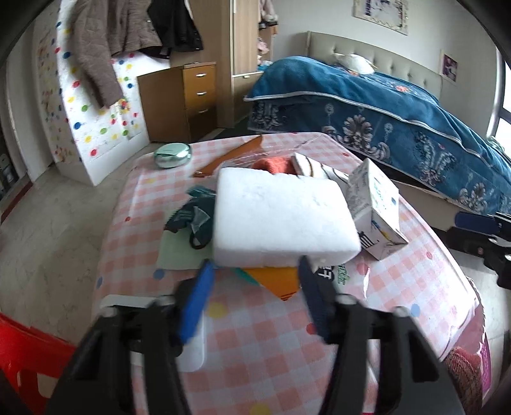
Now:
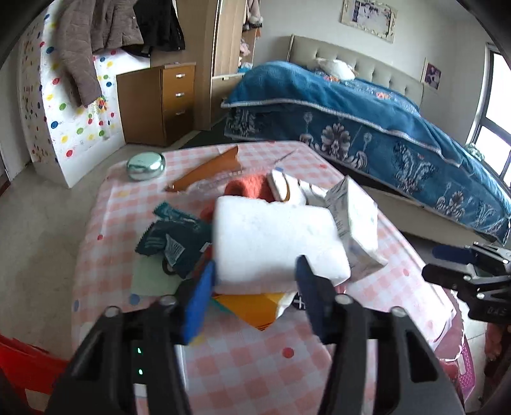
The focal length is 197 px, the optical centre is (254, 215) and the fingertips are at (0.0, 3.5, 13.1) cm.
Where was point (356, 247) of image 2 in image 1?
[377, 220]
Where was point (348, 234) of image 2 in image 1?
[370, 207]
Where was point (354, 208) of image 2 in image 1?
[375, 186]
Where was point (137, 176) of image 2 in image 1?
[165, 164]
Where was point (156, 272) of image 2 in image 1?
[182, 247]
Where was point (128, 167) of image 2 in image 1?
[155, 156]
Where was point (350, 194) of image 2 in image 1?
[371, 173]
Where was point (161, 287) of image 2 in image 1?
[187, 261]
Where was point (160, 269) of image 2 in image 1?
[187, 244]
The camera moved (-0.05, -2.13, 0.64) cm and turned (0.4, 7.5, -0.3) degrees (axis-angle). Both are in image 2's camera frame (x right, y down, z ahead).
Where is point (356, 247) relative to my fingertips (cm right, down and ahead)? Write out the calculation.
In image 1: (377, 220)
Lens distortion: too large to triangulate
Estimated depth ~ 15.1 cm
Right of the camera ~ 8.7 cm
Down from the camera ~ 2.7 cm
From the fingertips = (right, down, depth) - fingertips = (8.7, 2.7, 15.1) - (0.0, 3.5, 13.1) = (8.7, -0.8, 2.0) cm
Would closing now pinch that exact spot? no
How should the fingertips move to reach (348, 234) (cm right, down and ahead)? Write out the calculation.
In image 1: (370, 207)
Lens distortion: too large to triangulate
Estimated depth ~ 15.0 cm
Right of the camera ~ 7.8 cm
Down from the camera ~ 1.6 cm
From the fingertips = (right, down, depth) - fingertips = (7.8, 1.6, 15.0) - (0.0, 3.5, 13.1) = (7.8, -1.9, 1.9) cm
Would closing now pinch that exact spot? no
